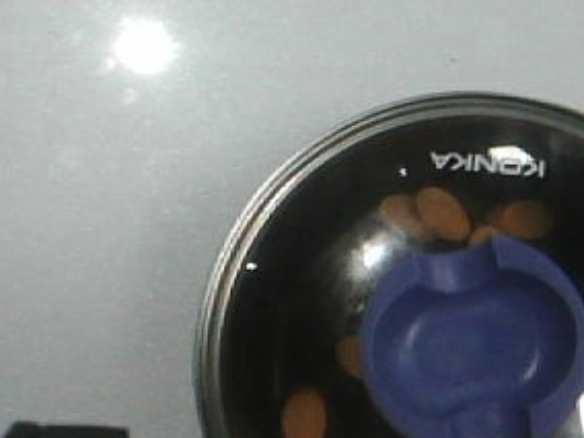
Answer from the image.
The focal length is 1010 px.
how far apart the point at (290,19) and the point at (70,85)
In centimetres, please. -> I'd say 9.6 cm.
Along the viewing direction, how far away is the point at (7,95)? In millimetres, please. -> I'd say 443 mm.
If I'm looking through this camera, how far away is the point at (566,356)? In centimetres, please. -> That's 25.1 cm.
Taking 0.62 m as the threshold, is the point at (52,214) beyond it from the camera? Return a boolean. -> False
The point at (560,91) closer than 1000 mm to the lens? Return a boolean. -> True
